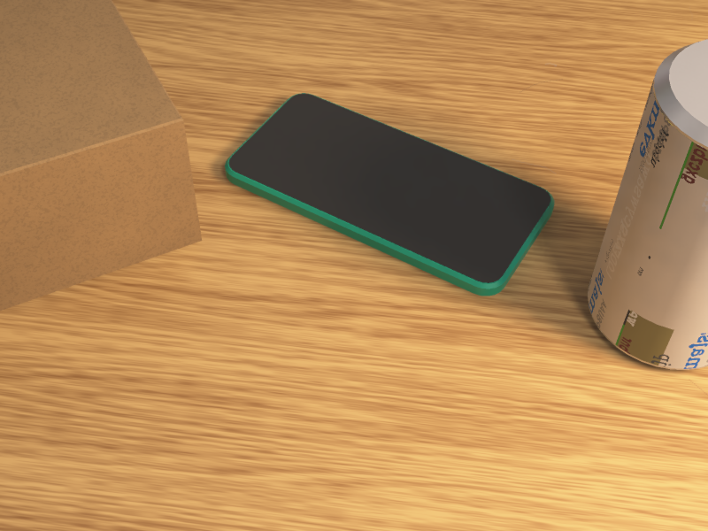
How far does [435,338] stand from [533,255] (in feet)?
0.218

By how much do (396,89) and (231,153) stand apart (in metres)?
0.097

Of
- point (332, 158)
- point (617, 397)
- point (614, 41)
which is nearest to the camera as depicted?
point (617, 397)

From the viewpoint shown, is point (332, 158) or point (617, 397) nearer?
point (617, 397)

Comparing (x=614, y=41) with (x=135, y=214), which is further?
(x=614, y=41)

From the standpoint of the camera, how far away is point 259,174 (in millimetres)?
456

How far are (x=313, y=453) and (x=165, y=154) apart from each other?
0.134 m

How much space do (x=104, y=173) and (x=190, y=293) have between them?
66 millimetres

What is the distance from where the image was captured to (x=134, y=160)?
38.7 centimetres

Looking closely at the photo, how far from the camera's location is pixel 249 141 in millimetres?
471

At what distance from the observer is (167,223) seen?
42.0 centimetres

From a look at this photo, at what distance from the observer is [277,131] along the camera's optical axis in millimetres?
476

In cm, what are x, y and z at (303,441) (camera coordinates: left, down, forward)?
(1.9, 6.8, 37.2)

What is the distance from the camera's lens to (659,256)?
0.353 m

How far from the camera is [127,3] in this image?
1.833 feet

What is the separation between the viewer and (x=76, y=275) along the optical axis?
41.7 cm

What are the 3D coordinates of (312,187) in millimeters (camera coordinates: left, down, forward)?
(19, -37, 451)

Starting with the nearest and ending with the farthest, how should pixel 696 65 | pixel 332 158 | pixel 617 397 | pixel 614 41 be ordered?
1. pixel 696 65
2. pixel 617 397
3. pixel 332 158
4. pixel 614 41

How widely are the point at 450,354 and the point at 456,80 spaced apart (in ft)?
0.594

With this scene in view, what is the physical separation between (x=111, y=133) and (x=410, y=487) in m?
0.178

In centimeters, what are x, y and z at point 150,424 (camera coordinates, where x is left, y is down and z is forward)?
(7.9, 6.2, 37.6)

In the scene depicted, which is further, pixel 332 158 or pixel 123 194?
pixel 332 158

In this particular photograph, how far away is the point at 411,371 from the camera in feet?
1.294
